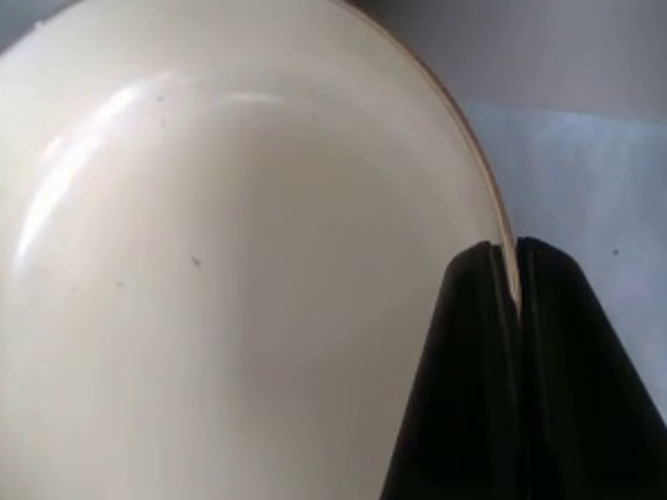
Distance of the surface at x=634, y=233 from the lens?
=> 687 millimetres
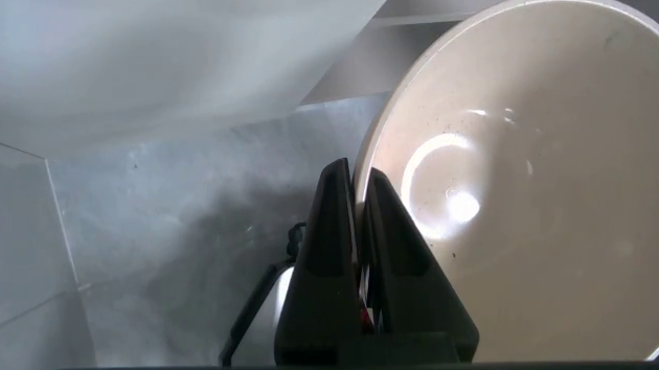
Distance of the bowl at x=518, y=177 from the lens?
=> 167 millimetres
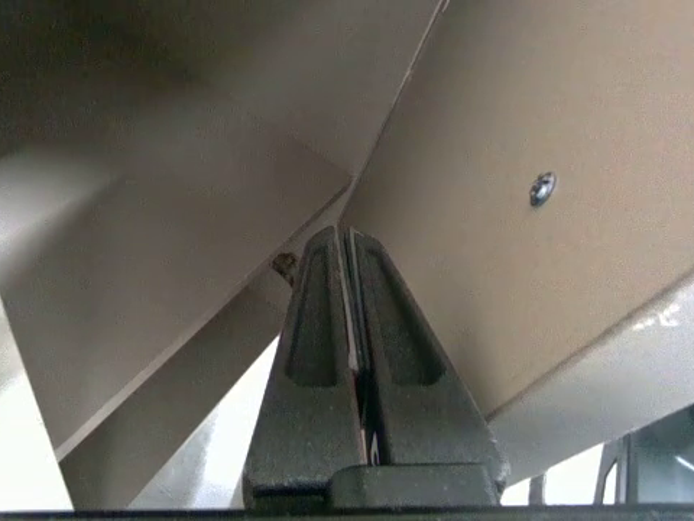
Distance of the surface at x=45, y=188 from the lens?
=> 357 millimetres
